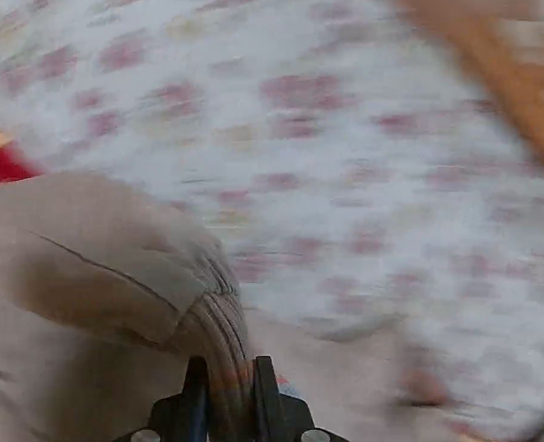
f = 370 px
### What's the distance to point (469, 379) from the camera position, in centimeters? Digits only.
34.7

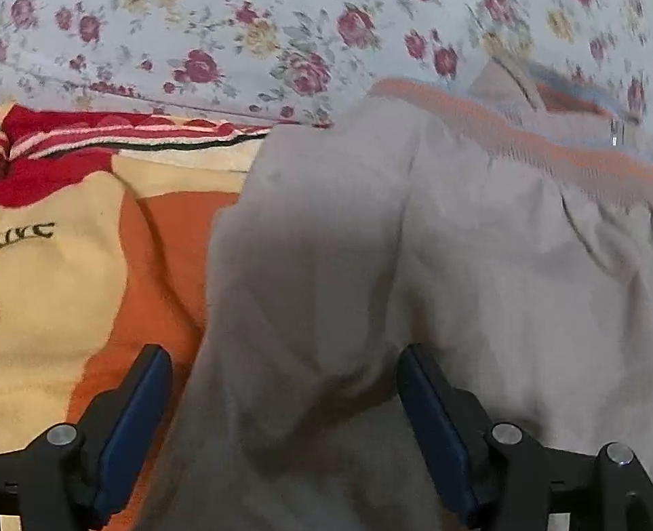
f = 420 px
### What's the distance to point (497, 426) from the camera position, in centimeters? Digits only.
8.1

